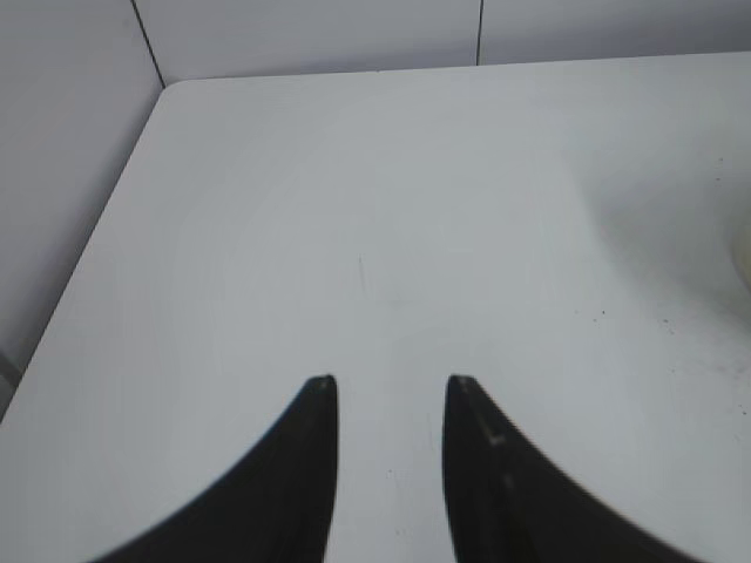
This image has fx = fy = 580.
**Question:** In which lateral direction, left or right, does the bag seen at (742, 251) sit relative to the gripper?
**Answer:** From what I can see, right.

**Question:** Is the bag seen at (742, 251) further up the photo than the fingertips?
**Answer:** Yes.

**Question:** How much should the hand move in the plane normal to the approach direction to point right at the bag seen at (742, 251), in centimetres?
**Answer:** Move the gripper 28.3 centimetres right and 8.3 centimetres down.

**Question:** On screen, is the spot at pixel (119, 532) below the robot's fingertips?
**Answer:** Yes.

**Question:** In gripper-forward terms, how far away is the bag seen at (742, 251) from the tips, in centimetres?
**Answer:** 33.0 centimetres.

